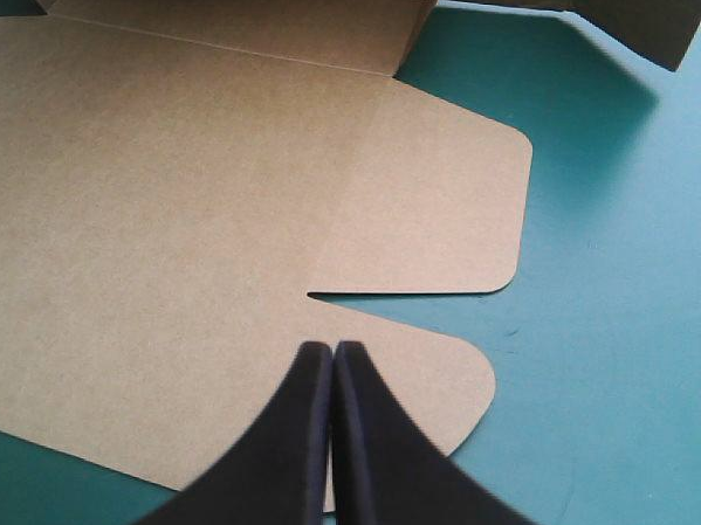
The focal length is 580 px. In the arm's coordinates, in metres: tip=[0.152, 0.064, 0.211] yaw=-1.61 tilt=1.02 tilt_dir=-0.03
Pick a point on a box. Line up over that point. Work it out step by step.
Box: at (186, 187)
Spot straight below the gripper: (330, 517)
Offset right in the picture ≈ -0.080 m
Offset up in the picture ≈ 0.164 m
Picture right, in the arm's axes = (cos(yaw), sin(yaw)) = (cos(-1.61), sin(-1.61)) = (-0.039, -0.999)
Picture up, in the arm's axes = (-sin(yaw), cos(yaw)) = (0.999, -0.039)
Move = offset right * picture right + offset up * picture up = -0.080 * (-0.039, -0.999) + 0.164 * (0.999, -0.039) = (0.167, 0.074) m
Target = tip + move = (0.152, 0.064) + (0.167, 0.074) = (0.319, 0.138) m
Length of the move = sqrt(0.167^2 + 0.074^2) = 0.183 m
Lined up before the move (within 0.02 m)? 0.183 >= 0.02, so no
